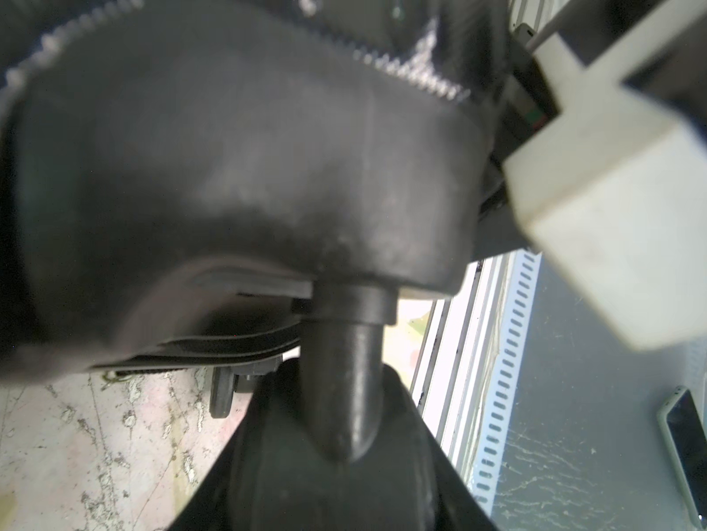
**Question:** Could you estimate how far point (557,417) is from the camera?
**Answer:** 14.8 in

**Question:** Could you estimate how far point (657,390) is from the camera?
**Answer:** 18.1 in

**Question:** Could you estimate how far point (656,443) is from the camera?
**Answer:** 17.5 in

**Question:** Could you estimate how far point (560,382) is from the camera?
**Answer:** 15.1 in

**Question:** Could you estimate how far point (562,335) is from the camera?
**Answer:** 15.4 in

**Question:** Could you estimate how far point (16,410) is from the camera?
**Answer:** 6.9 in

